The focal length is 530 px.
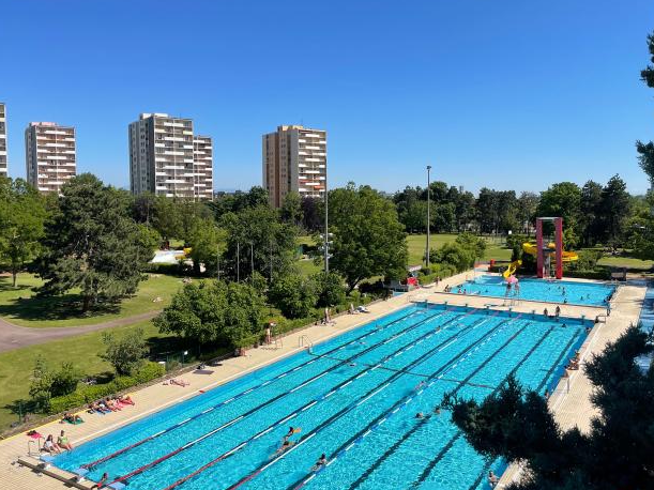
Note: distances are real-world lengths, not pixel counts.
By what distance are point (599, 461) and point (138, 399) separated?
1707cm

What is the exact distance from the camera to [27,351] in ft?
83.2

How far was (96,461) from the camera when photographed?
15.6 metres

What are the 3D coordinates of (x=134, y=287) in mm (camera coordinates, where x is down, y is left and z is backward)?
(2644, 12031, -32678)

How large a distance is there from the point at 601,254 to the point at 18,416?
2220 inches

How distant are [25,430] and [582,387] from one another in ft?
66.7

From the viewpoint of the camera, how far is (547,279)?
4736 cm

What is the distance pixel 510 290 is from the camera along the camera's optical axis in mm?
40345

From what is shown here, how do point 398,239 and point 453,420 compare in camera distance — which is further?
point 398,239

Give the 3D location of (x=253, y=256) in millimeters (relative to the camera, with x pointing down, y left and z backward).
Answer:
(822, 5373, -38253)

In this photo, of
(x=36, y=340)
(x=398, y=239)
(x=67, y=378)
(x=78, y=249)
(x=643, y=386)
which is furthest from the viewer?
(x=398, y=239)

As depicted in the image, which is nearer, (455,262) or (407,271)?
(407,271)

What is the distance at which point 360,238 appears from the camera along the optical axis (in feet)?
125

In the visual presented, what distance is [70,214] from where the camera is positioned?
32.1 meters

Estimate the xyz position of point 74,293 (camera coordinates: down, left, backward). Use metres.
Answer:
(3.68, 19.06, -39.38)

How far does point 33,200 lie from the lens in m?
48.9

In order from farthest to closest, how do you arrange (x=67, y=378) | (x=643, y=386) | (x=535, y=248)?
(x=535, y=248)
(x=67, y=378)
(x=643, y=386)

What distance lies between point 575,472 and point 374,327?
2494 centimetres

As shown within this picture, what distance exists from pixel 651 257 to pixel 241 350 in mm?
37359

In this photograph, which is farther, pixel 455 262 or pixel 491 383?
pixel 455 262

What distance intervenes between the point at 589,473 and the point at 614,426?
0.72 metres

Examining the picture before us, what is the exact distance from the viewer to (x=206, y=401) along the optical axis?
20160 mm

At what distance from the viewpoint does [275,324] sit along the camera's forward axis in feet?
94.3
